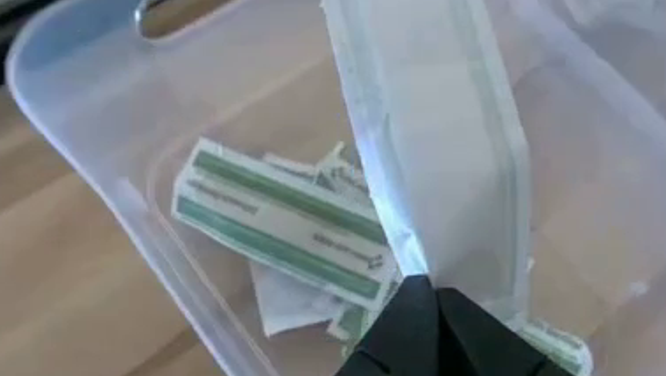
Point <455, 263> lies at roughly 11.9 cm from the camera.
Point <279, 353> lies at roughly 20.6 cm from the camera.
Point <418, 315> lies at roughly 8.9 cm from the camera.
Point <16, 113> lies at roughly 24.9 cm from the camera.
Point <67, 300> lies at roughly 21.8 cm from the camera.
Point <518, 233> lies at roughly 12.5 cm from the camera.
Seen from the camera, point <474, 113> lies at a depth of 12.8 cm.
The segment joining point <474, 113> and point <16, 113> has a length of 20.3 cm.
